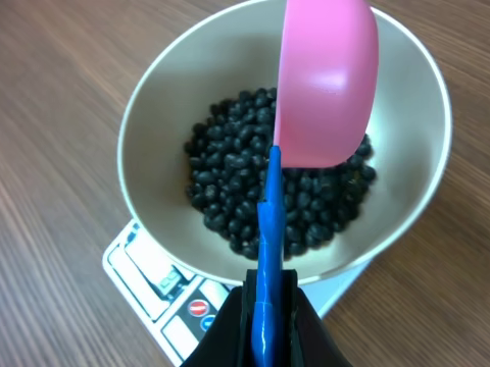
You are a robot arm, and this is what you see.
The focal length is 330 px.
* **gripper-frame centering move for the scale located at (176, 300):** Left 6.5 centimeters; down 9.8 centimeters
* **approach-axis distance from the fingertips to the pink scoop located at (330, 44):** 5.1 centimeters
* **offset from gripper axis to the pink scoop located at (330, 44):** Right 2.1 centimeters; up 6.7 centimeters
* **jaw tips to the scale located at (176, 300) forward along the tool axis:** 10.2 centimeters
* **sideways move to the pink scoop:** Right 2.1 centimeters
